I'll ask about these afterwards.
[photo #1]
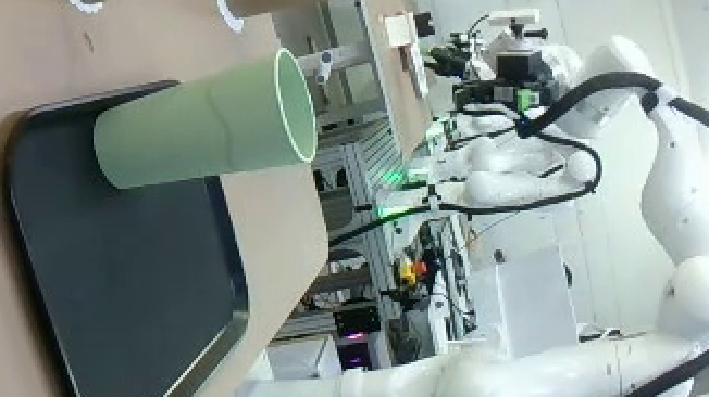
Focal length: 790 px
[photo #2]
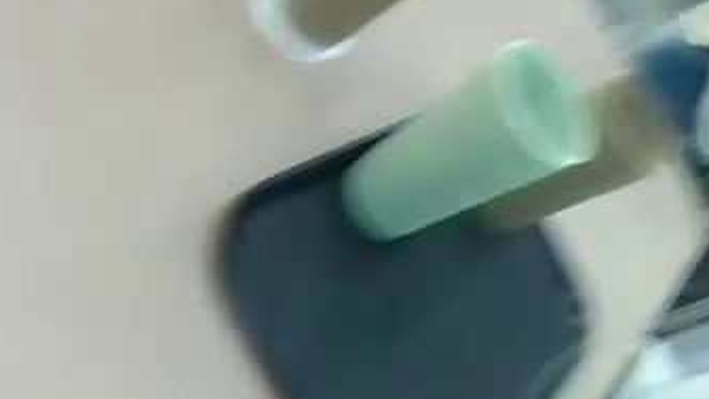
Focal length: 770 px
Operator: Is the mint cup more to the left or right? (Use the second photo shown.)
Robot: Right
